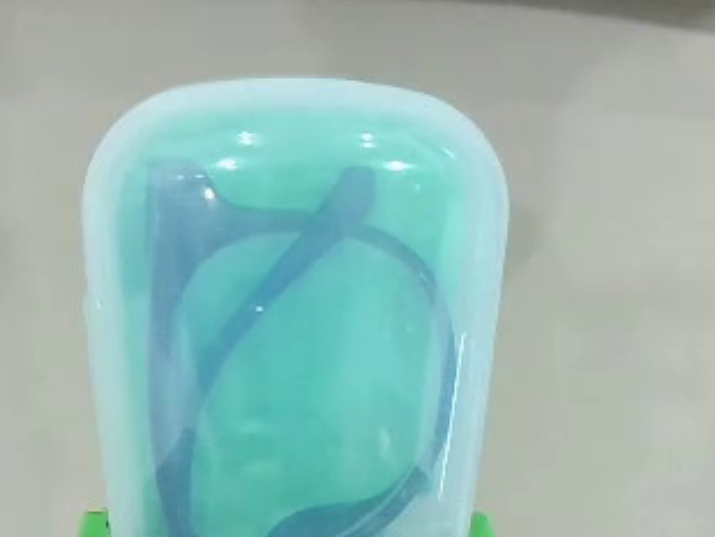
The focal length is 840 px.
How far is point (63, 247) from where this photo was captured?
0.262 meters

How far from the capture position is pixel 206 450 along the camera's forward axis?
110mm

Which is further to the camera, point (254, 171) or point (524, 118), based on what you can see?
point (524, 118)

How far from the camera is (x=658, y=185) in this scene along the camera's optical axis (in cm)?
29.2

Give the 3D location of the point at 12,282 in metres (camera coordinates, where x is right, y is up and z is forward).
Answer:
(-0.114, -0.003, 0.261)

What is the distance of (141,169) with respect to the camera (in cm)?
10.5

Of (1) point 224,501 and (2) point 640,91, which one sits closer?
(1) point 224,501

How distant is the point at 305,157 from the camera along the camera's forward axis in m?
0.106

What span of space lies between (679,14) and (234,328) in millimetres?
237

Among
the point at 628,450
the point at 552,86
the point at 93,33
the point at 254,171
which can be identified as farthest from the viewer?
the point at 628,450

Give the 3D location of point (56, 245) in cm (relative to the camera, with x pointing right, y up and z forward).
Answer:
(-9.8, 0.9, 26.1)

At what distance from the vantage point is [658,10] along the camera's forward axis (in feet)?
0.905

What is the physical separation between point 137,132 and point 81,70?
0.160 m

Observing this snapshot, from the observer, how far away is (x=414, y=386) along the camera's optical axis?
0.112 m

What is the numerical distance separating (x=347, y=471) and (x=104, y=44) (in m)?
0.185

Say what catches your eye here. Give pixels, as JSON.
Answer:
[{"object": "mint green glasses case", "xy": [289, 358]}]

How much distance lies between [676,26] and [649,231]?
3.00 inches

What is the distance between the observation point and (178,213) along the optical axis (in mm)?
106
